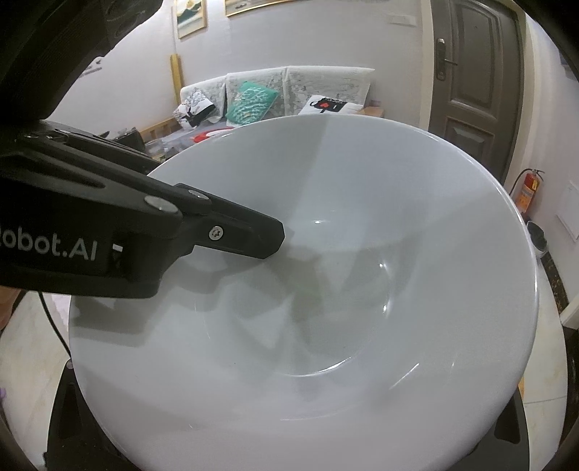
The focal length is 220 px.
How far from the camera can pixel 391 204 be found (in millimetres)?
92

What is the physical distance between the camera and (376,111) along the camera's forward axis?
3.681 ft

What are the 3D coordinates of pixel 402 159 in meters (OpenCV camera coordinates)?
(0.047, -0.036, 0.078)

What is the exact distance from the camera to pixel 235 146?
0.09 m

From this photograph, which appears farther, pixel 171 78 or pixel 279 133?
pixel 171 78

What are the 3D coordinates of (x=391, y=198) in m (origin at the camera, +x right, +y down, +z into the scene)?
(0.046, -0.022, 0.091)

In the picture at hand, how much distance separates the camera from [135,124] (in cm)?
149.4

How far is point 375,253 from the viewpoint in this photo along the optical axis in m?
0.10

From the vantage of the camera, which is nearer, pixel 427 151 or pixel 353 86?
pixel 427 151

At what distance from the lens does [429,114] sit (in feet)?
3.83

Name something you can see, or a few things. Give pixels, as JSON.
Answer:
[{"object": "bowl", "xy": [362, 290]}]

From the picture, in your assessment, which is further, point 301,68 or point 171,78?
point 171,78

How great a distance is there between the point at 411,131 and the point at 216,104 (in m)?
2.10

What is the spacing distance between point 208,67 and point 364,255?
2.38 m

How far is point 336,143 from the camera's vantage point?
8.9cm

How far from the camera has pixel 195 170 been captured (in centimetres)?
8.7

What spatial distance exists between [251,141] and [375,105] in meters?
1.70

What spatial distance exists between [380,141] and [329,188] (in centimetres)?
3.3
